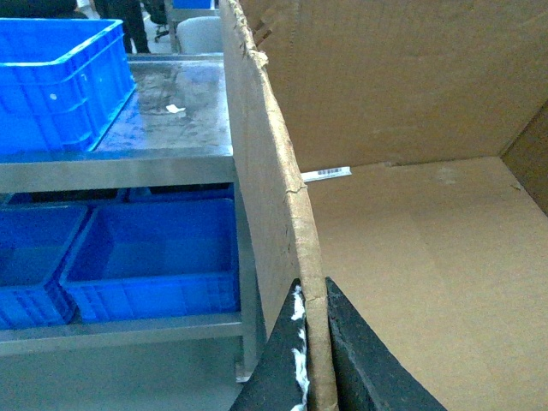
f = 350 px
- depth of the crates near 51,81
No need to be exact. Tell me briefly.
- The crates near 51,81 has a depth from the camera of 56 centimeters.
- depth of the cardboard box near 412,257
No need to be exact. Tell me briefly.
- The cardboard box near 412,257 has a depth from the camera of 31 centimeters.
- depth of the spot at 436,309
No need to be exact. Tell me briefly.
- The spot at 436,309 has a depth from the camera of 28 centimeters.
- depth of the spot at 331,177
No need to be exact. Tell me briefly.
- The spot at 331,177 has a depth from the camera of 35 centimeters.
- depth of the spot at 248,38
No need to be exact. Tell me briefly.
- The spot at 248,38 has a depth from the camera of 15 centimeters.
